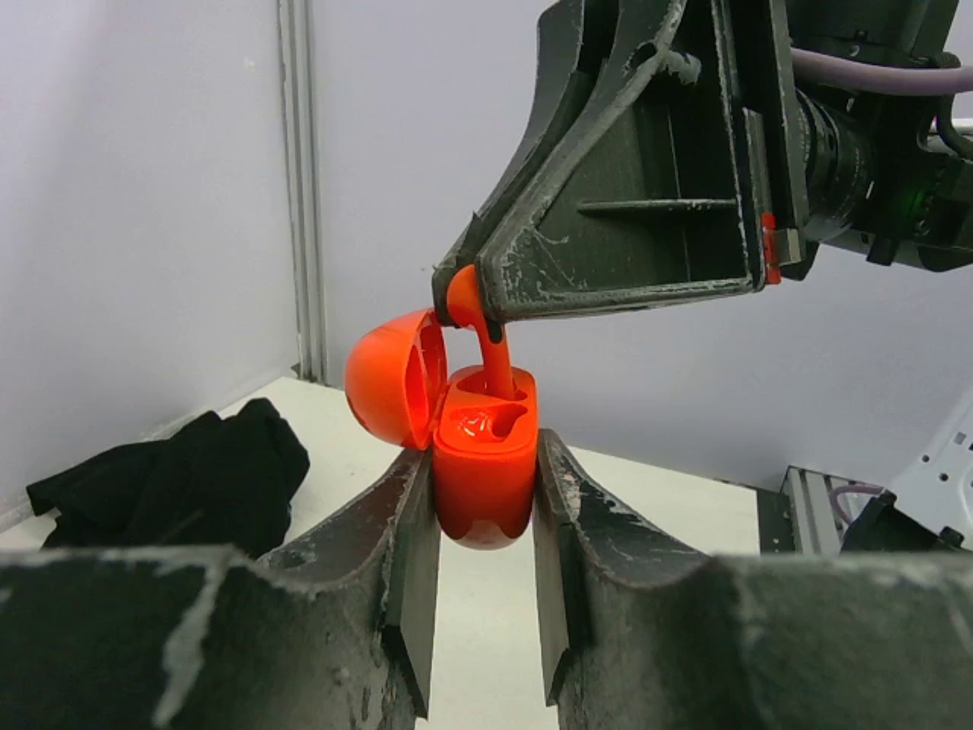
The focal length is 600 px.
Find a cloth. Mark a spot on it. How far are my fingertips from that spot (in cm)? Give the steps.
Where the fingertips would meet: pixel (486, 440), depth ≈ 14.9 cm
Cloth: pixel (210, 485), depth ≈ 52.8 cm
Ahead = object depth − fingertip depth = 52.8 − 14.9 = 37.9 cm
Right of the fingertips ≈ -25.3 cm
Down from the fingertips ≈ 9.0 cm
Total distance = √(ahead² + right² + down²) = √(37.9² + (-25.3)² + 9.0²) = 46.4 cm
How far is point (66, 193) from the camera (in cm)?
57.1
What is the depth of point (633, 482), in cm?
72.1
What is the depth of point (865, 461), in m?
0.744
